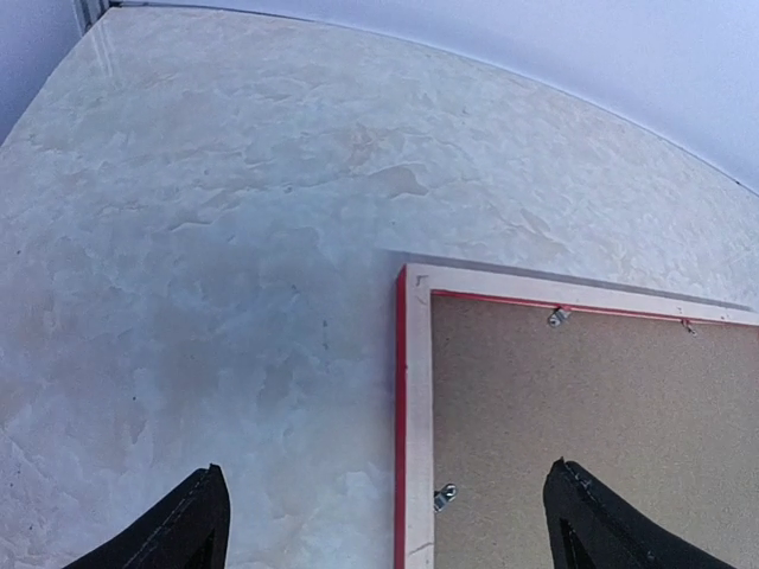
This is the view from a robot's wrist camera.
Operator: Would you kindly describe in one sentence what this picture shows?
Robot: A frame with a red outer edge and a brown backing panel held by small metal fasteners lies on a pale, marble-patterned surface, with two black gripper fingers at the bottom of the view.
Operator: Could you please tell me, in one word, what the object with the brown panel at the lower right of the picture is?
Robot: Frame
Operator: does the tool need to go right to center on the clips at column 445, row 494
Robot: Yep.
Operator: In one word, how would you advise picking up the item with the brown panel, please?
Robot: Gently
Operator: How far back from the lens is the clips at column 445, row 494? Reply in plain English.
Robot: About 204 mm from the camera.
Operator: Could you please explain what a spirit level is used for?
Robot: A spirit level is used to check whether a surface is perfectly horizontal or vertical.
